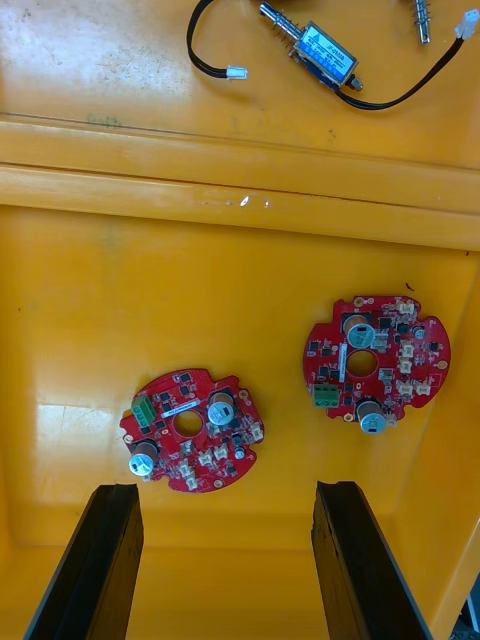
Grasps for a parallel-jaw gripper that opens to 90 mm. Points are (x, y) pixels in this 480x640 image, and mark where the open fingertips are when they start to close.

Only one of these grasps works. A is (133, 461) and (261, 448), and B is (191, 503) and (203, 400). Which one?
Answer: A

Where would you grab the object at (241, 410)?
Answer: [[124, 392], [166, 490]]

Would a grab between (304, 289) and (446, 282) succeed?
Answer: No

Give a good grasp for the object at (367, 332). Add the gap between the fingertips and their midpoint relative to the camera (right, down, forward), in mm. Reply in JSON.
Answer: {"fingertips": [[318, 330], [455, 321]], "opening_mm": 87, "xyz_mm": [98, 10, 244]}

